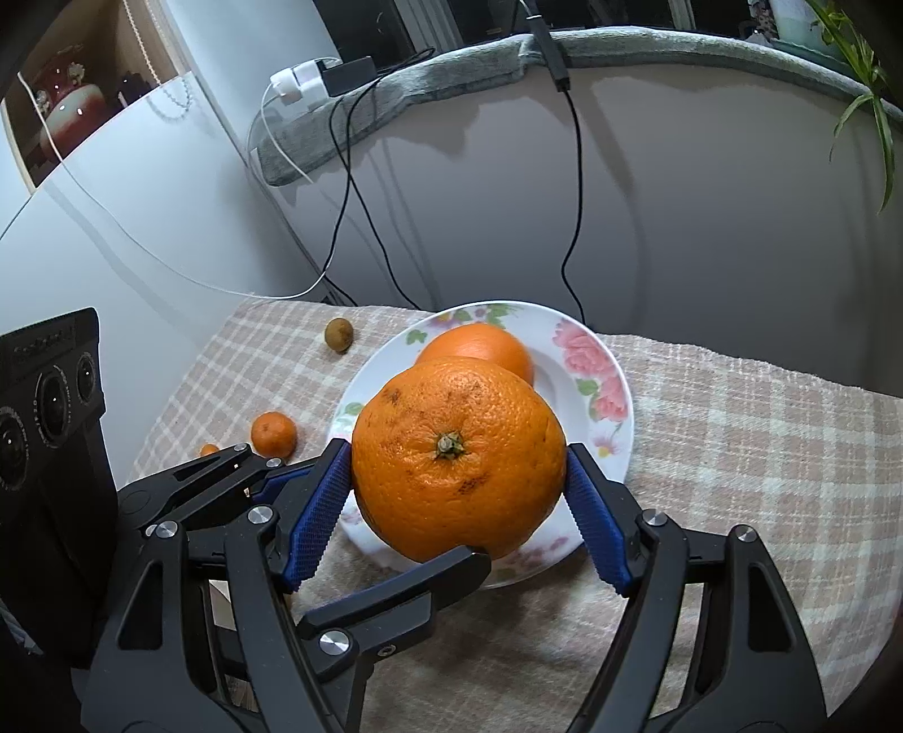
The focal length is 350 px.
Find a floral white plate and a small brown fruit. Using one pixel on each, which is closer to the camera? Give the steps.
Floral white plate: pixel (578, 378), depth ≈ 19.0 cm
Small brown fruit: pixel (340, 332), depth ≈ 29.9 cm
Comparison: 19.0 < 29.9
Closer: floral white plate
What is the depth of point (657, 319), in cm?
36.4
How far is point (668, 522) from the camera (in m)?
0.067
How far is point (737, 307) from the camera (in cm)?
28.7
